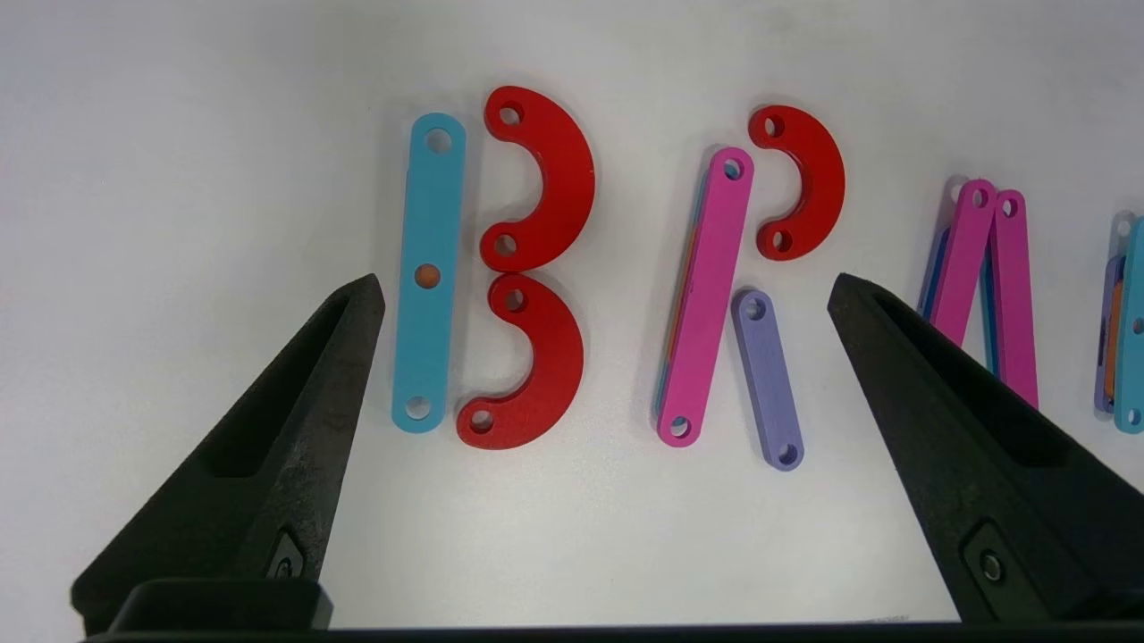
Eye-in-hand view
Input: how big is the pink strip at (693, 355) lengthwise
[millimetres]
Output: 131 millimetres.
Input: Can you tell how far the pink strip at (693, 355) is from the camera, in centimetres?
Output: 24.9 centimetres.
